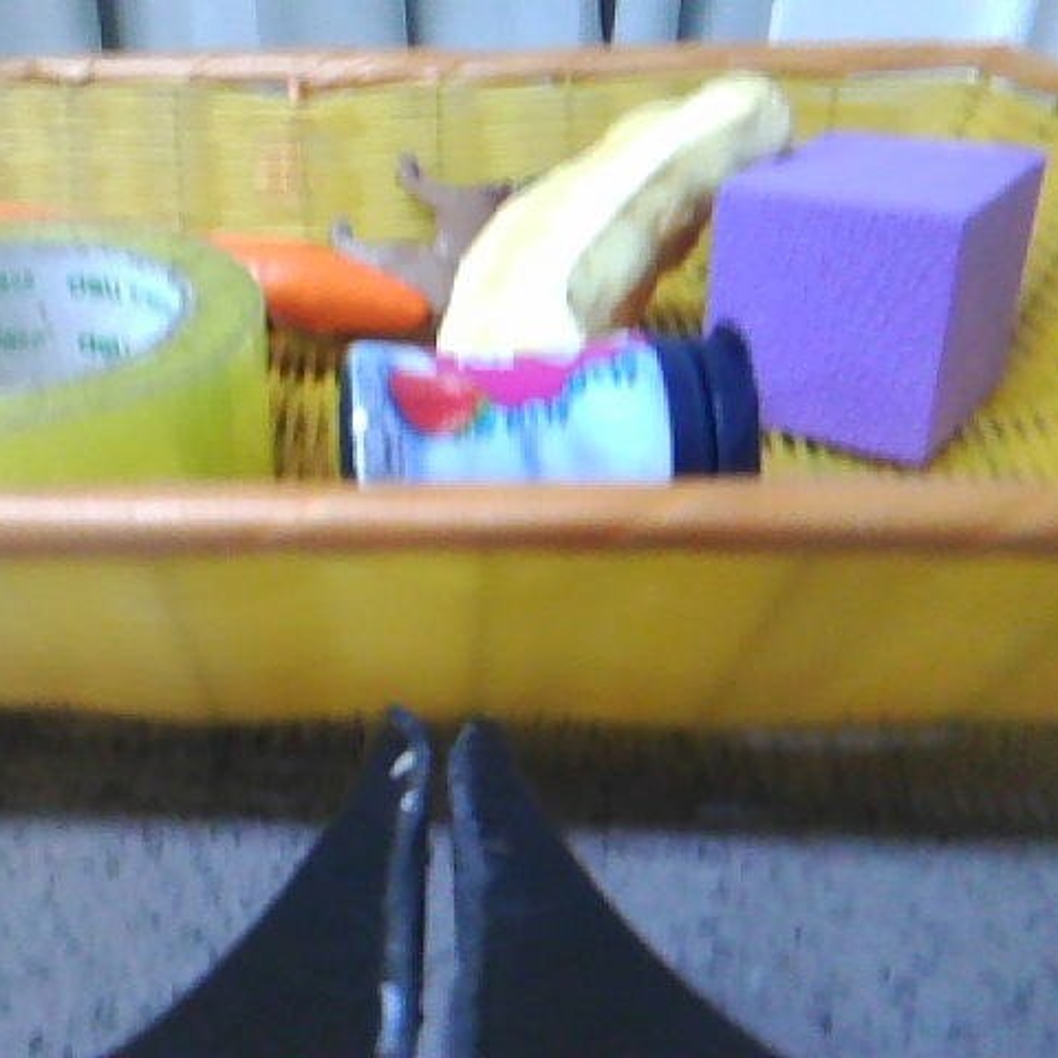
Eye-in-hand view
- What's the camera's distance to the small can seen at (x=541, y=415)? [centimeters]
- Around 20.3 cm
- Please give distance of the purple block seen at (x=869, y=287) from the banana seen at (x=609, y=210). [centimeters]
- Around 7.1 cm
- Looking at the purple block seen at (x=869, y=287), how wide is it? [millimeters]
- Around 81 mm
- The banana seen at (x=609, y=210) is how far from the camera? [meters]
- Around 0.288 m
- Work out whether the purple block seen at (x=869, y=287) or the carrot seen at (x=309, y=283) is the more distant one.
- The carrot
